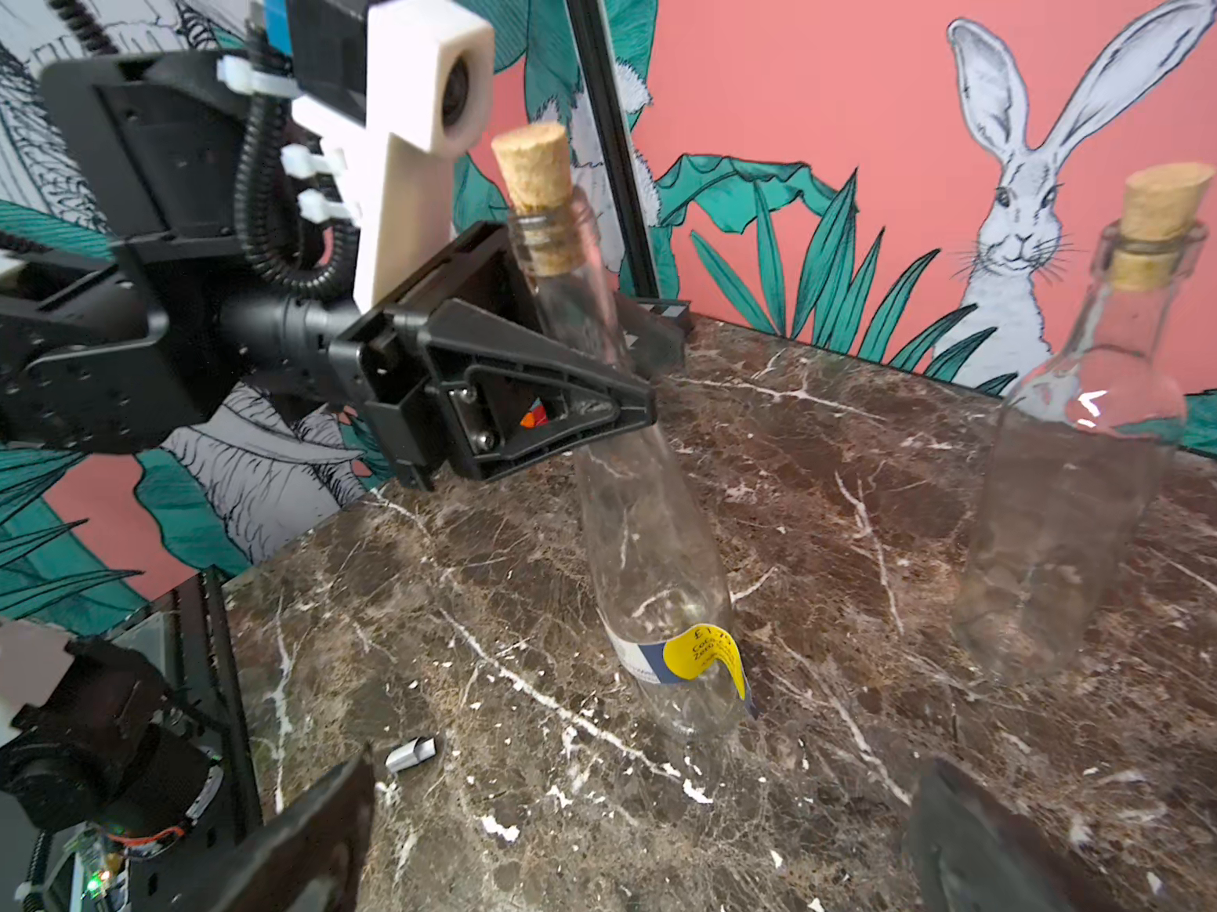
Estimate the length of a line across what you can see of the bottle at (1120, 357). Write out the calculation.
True size ≈ 26.3 cm
Edges: (981, 667), (1207, 166)
Apparent size = √((1207 - 981)² + (667 - 166)²) = 550 px
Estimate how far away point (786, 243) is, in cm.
65.9
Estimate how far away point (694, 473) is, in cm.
55.2
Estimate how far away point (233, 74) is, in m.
0.158
